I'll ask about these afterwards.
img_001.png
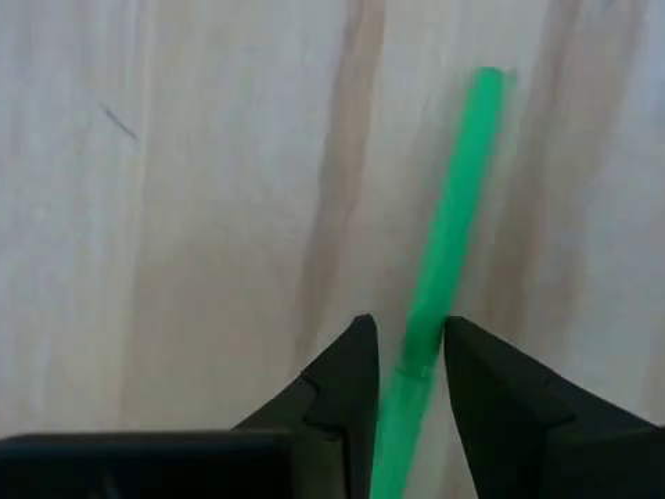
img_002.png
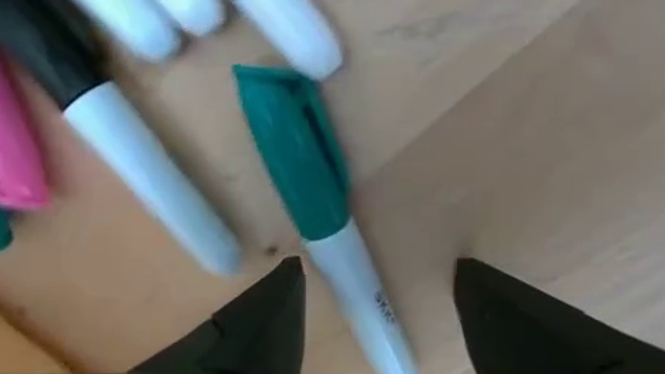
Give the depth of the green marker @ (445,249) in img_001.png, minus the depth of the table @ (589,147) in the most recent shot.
21 millimetres
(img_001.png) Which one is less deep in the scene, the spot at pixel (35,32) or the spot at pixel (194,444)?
The spot at pixel (194,444)
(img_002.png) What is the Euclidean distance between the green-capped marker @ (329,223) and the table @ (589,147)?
54 millimetres
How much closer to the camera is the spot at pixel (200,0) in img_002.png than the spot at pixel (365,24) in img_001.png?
21 millimetres
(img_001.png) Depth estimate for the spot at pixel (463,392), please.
88 millimetres
